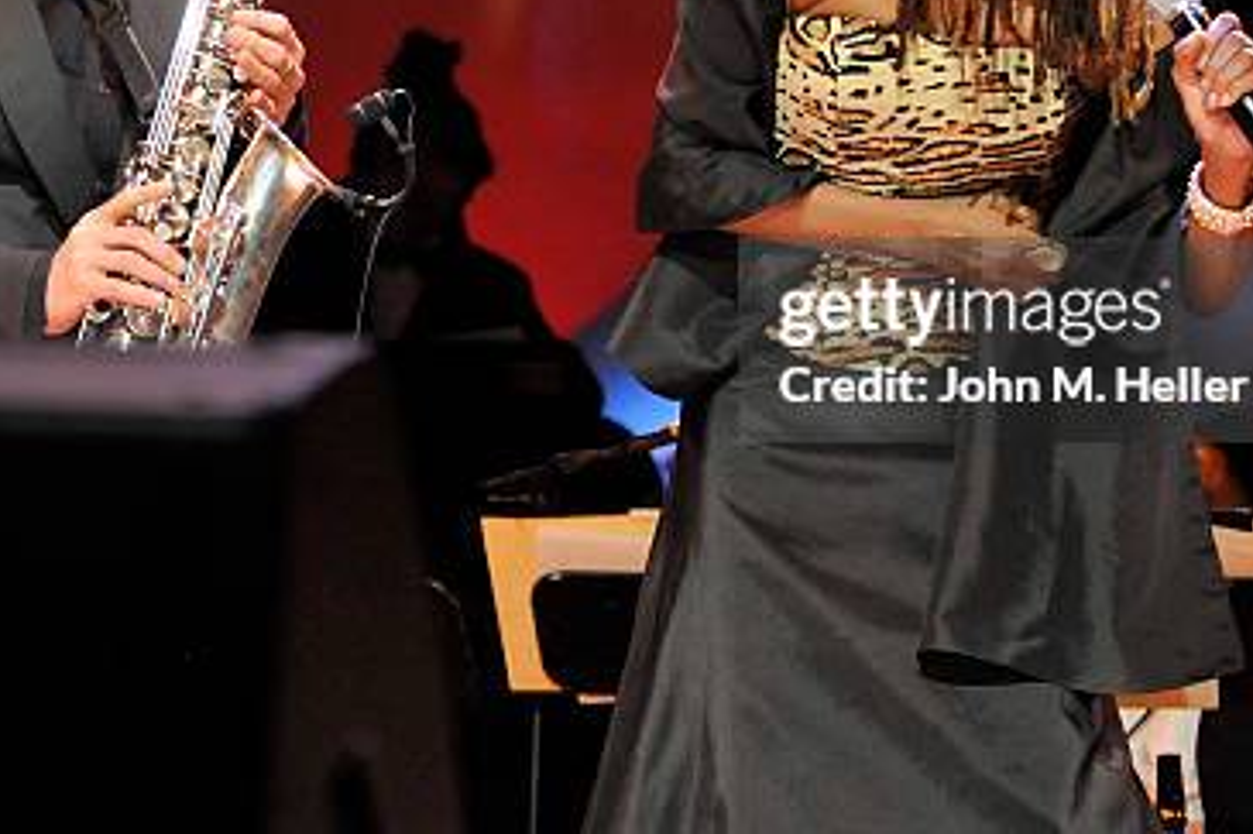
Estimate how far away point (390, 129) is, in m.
6.891
